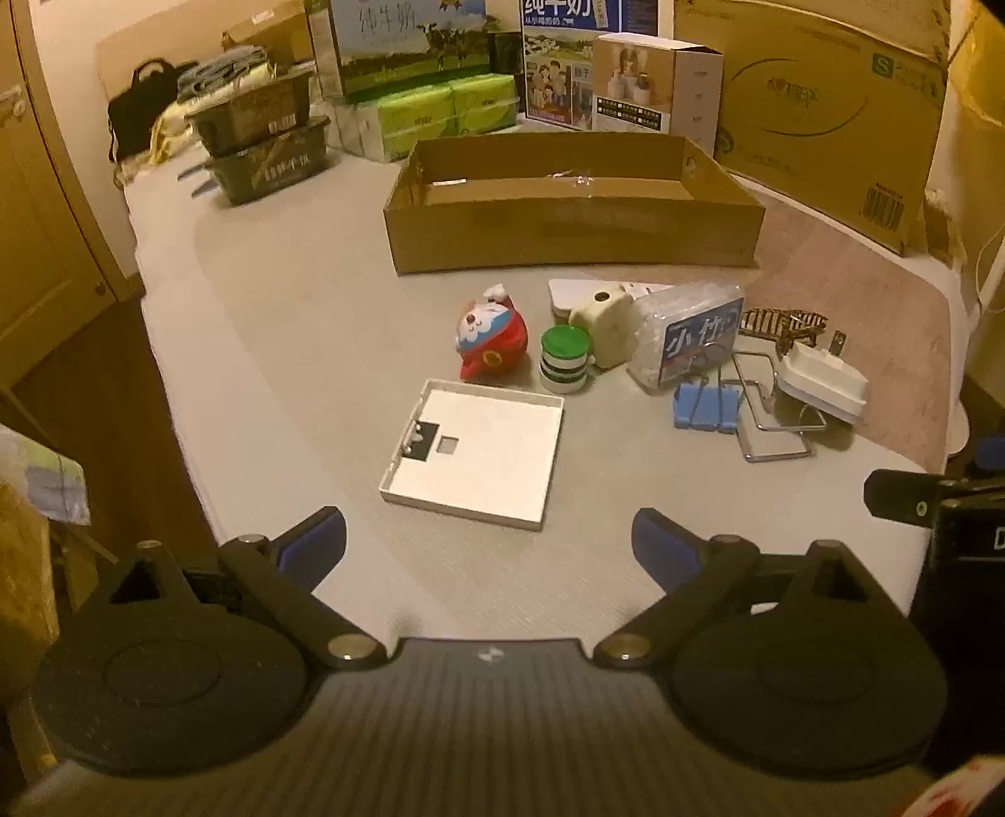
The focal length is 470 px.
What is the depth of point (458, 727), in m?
0.045
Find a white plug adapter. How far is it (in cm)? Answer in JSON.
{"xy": [820, 380], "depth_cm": 23.3}
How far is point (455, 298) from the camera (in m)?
0.368
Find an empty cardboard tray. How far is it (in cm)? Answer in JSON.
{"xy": [575, 235], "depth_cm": 36.4}
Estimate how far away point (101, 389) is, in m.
1.124
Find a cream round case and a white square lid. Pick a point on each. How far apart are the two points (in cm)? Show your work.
Cream round case: at (605, 323), depth ≈ 28.0 cm
White square lid: at (475, 454), depth ≈ 26.3 cm
Difference in the image plane ≈ 11.1 cm
Depth difference = 28.0 - 26.3 = 1.7 cm
Total distance = √(difference in the image plane² + depth difference²) = √(11.1² + 1.7²) = 11.2 cm
